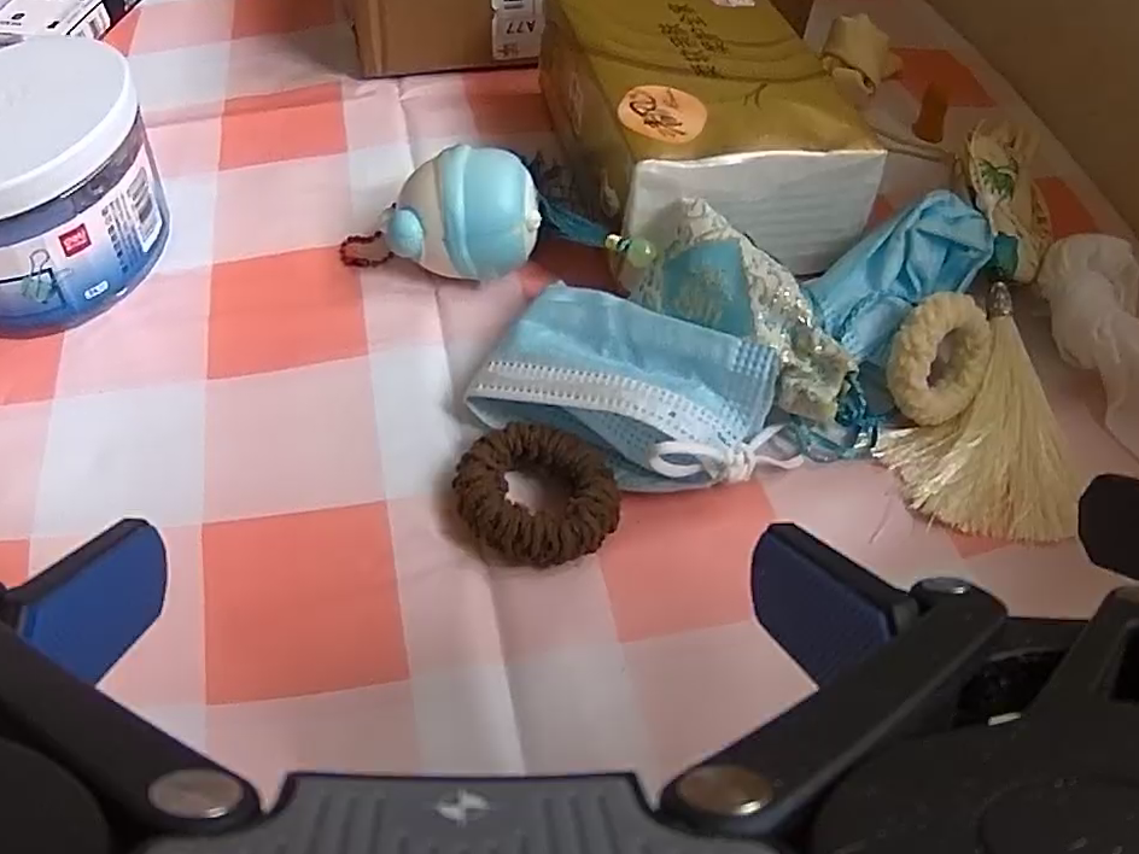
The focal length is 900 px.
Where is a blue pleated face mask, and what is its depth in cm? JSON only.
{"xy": [667, 396], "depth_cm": 24.7}
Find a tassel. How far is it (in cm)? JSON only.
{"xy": [989, 472], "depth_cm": 25.2}
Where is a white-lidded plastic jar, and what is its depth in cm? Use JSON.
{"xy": [24, 177], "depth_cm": 26.4}
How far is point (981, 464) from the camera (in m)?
0.255
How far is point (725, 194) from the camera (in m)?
0.284
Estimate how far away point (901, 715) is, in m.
0.068
